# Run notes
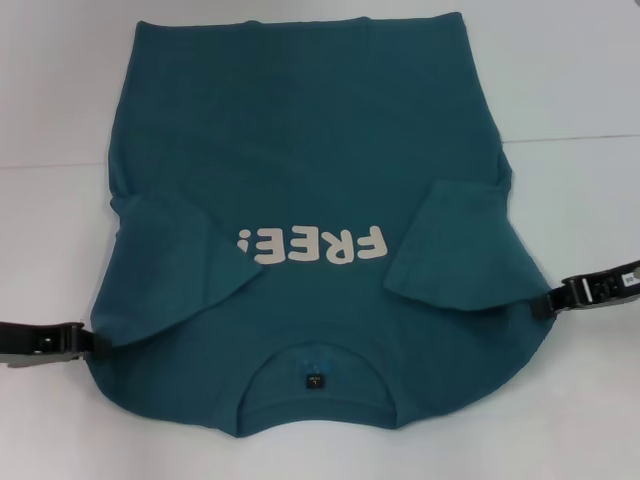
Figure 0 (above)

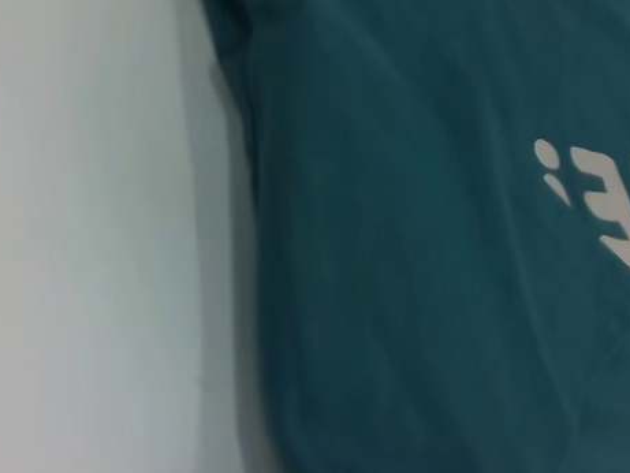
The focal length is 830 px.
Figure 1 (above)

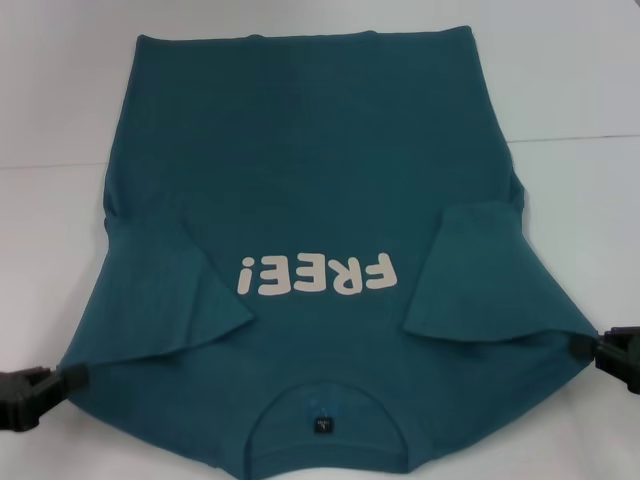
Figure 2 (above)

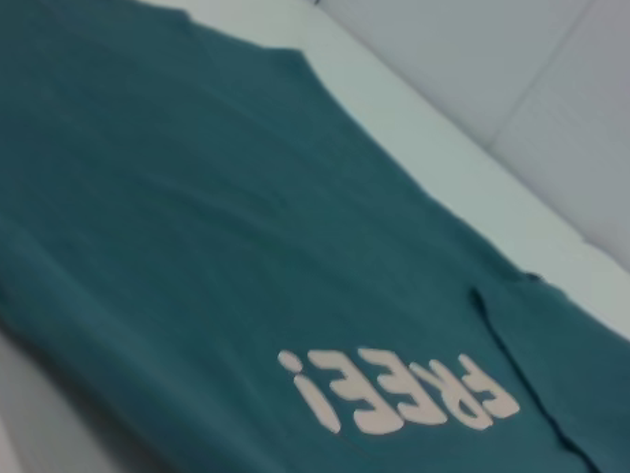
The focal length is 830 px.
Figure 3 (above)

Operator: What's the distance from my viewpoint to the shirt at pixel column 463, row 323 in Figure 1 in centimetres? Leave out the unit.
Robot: 25.5
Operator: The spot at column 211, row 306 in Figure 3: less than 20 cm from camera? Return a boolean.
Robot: false
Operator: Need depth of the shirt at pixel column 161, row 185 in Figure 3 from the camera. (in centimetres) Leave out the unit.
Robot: 48.3
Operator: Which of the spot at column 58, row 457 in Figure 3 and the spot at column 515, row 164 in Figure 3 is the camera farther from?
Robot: spot at column 515, row 164 in Figure 3
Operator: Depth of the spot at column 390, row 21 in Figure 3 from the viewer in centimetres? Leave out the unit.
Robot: 124.2
